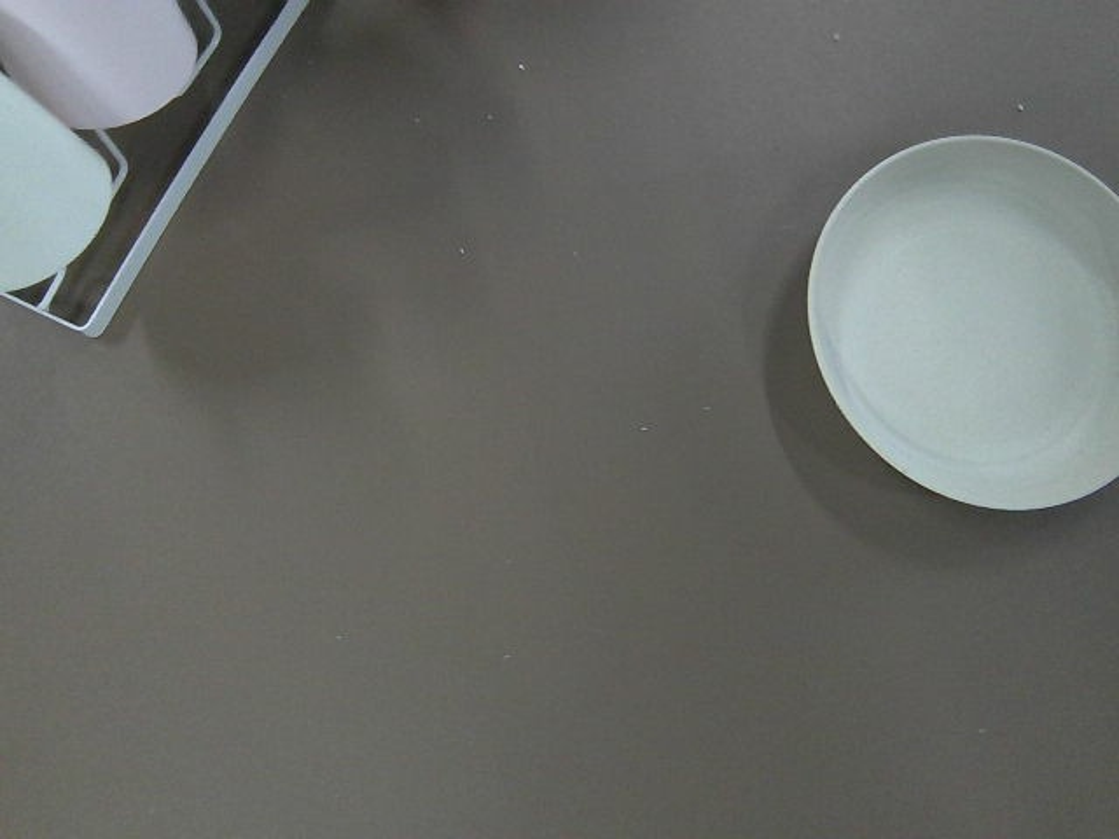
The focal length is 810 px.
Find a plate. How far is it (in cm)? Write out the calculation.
Position in the image: (966, 278)
Endpoints: (963, 137), (963, 500)
Size in pixels = 500 - 137 = 363 px
Physical size ≈ 19.6 cm
Distance from the camera = focal length · physical size / size in pixels = 810 · 19.6 / 363 = 43.7 cm
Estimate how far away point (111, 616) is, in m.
0.389
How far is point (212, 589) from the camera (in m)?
0.394
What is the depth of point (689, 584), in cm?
41.1
